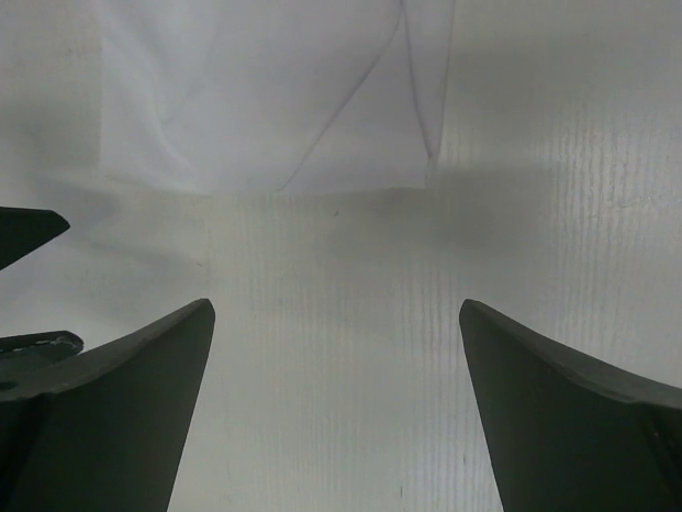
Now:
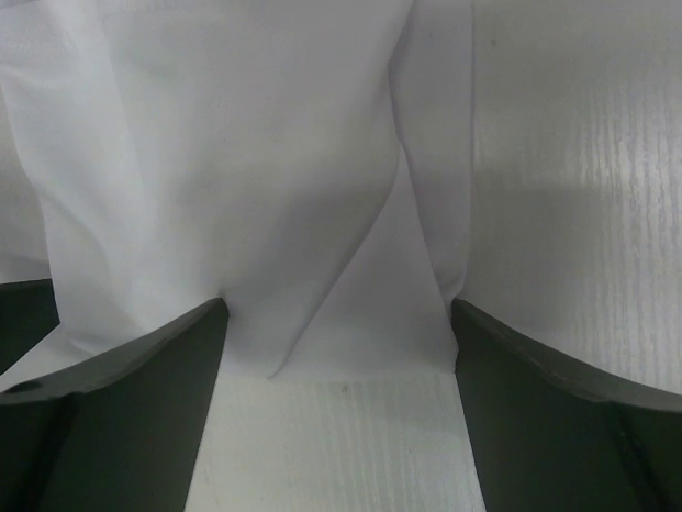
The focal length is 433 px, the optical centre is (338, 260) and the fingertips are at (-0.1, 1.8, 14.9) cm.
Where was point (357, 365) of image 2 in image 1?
[354, 178]
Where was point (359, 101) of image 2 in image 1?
out of view
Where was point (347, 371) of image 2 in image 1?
[345, 183]
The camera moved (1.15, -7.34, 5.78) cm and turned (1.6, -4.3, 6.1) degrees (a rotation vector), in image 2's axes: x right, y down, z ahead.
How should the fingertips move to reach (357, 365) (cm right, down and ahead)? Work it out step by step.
In image 1: (354, 178)
Lens distortion: small
Corrected for the turn = (354, 178) rotated by (-1.6, 4.3, -6.1) degrees = (378, 187)
Shift in y = 187 - 365 = -178 px
Pixels from centre = 187 - 260 = -73 px
Depth = (focal length × move down - pixels from centre × move ahead) / shift = (433 × (-7.34) - (-73) × 5.78) / (-178) = (-3178.22 - (-421.94)) / (-178) = -2756.28 / (-178) = 15.5 cm
Right of the camera = (x - centre x) × depth / focal length = (357 - 338) × 15.5 / 433 = 0.7 cm
Down from the camera = (y - centre y) × depth / focal length = (365 - 260) × 15.5 / 433 = 3.8 cm
From the fingertips = (right, down, depth) - fingertips = (0.7, 3.8, 15.5) - (-0.1, 1.8, 14.9) = (0.8, 2.0, 0.6) cm
Between the fingers? maybe
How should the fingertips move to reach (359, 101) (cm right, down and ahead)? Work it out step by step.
In image 1: out of view, so can't triangulate
Depth ≈ 14.1 cm
Right of the camera = (x - centre x) × depth / focal length = (359 - 338) × 14.1 / 433 = 0.7 cm
Down from the camera = (y - centre y) × depth / focal length = (101 - 260) × 14.1 / 433 = -5.2 cm
From the fingertips = (right, down, depth) - fingertips = (0.7, -5.2, 14.1) - (-0.1, 1.8, 14.9) = (0.8, -7.0, -0.8) cm
Between the fingers? no
